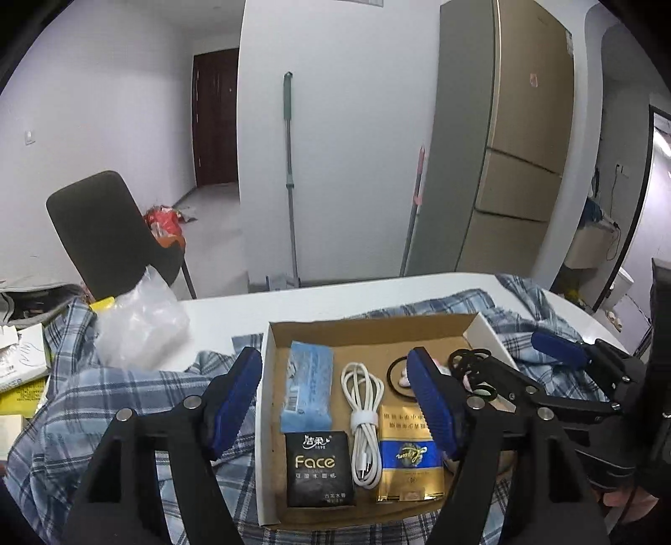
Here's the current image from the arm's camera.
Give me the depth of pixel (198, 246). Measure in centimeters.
Approx. 198.9 cm
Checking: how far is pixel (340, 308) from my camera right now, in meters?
Approx. 0.339 m
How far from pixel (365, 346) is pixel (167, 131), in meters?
Approx. 3.358 m
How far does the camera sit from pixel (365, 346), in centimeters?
Approx. 27.2 cm
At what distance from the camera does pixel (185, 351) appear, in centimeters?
Approx. 25.7 cm
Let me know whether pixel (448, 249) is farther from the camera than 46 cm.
Yes
